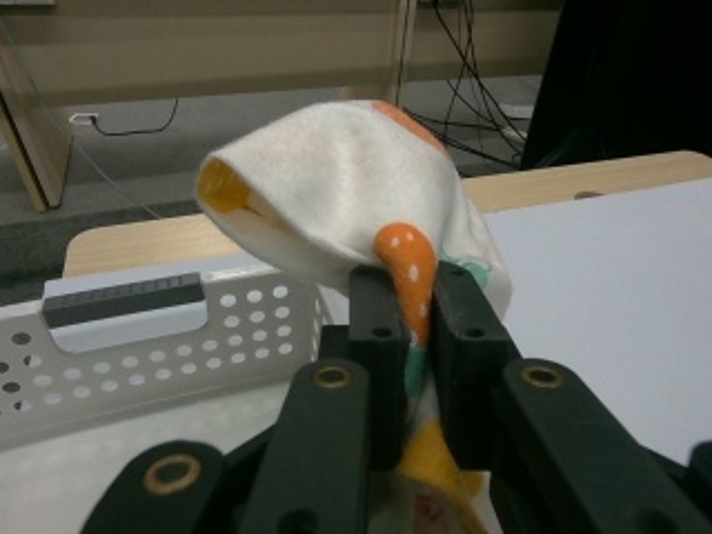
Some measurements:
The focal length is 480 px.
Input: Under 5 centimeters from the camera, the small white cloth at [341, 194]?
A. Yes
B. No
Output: B
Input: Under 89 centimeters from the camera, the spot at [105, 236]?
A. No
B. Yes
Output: B
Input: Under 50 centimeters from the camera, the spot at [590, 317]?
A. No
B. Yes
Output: B
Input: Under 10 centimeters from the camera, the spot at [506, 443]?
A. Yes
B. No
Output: A
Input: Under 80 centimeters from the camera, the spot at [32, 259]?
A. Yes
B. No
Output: B
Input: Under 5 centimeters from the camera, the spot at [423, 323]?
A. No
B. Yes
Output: A
